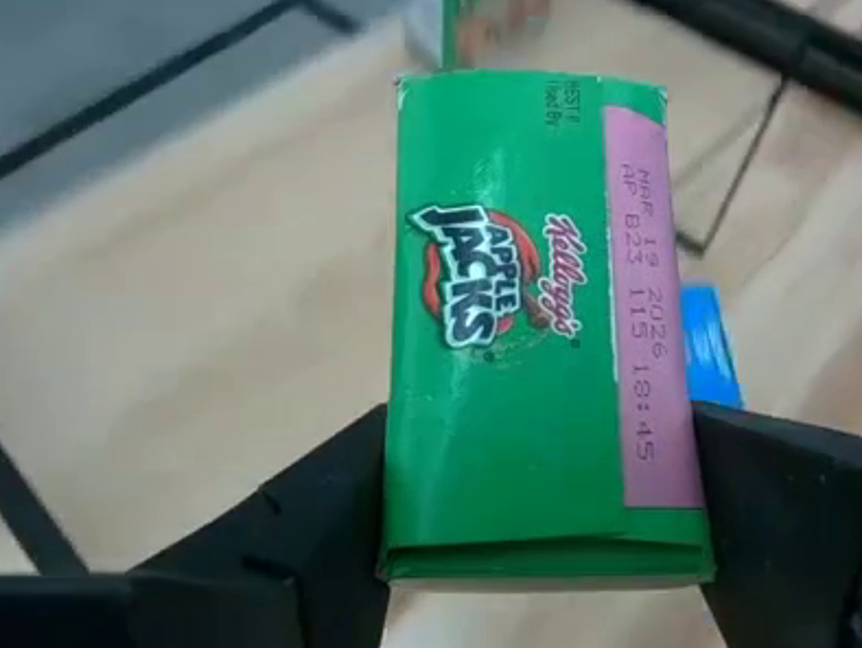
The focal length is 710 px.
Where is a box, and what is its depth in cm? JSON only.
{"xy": [541, 471], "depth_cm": 8.3}
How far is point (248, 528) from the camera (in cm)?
6.7
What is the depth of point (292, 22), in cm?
207.9
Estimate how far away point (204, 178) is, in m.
0.35
